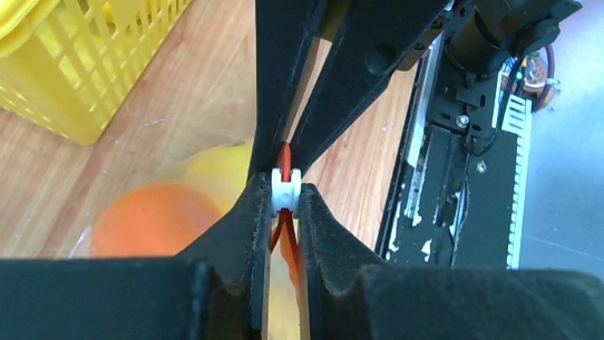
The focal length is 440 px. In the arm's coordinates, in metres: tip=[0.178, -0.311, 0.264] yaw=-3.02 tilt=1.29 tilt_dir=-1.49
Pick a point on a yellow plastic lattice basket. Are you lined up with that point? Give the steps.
Yellow plastic lattice basket: pixel (49, 51)
Spot straight below the gripper: (247, 269)
Error right in the image ≈ -0.121 m
Error up in the image ≈ 0.088 m
Image right, in the arm's axes = (cos(yaw), sin(yaw)) = (cos(-3.02), sin(-3.02)) = (-0.993, -0.121)
Image up, in the arm's axes = (-sin(yaw), cos(yaw)) = (0.121, -0.993)
Move = error right · image right + error up · image up = -0.121 · (-0.993, -0.121) + 0.088 · (0.121, -0.993) = (0.131, -0.073) m
Goal = tip + move = (0.178, -0.311) + (0.131, -0.073) = (0.309, -0.384) m
Length of the move = √(0.131² + (-0.073)²) = 0.150 m
Lined up (within 0.02 m)? 0.150 ≥ 0.02, so no
